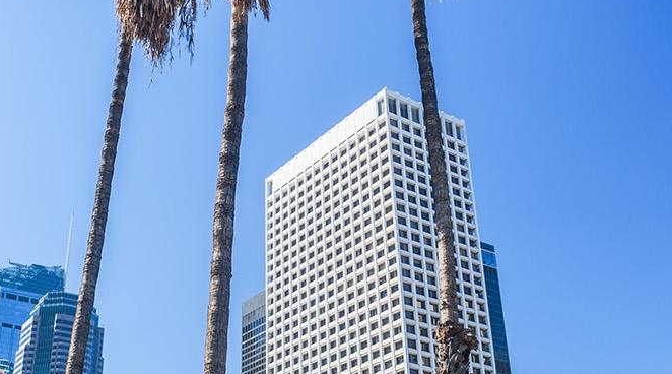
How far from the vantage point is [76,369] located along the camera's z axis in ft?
62.8

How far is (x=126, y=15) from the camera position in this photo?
73.7ft

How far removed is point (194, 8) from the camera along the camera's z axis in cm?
2292

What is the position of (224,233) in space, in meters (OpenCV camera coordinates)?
(-2.62, 1.08, 17.78)

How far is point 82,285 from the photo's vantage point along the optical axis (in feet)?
66.1

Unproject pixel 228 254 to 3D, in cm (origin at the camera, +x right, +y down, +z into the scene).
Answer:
(-250, 156, 1760)

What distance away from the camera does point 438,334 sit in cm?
1756

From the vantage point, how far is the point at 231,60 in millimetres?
20188

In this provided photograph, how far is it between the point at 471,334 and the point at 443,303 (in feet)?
3.14

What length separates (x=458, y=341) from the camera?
17.7 m

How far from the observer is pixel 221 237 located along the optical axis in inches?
697

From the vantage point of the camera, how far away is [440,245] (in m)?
19.3

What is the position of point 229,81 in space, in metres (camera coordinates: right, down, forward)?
(-2.80, -2.75, 19.86)
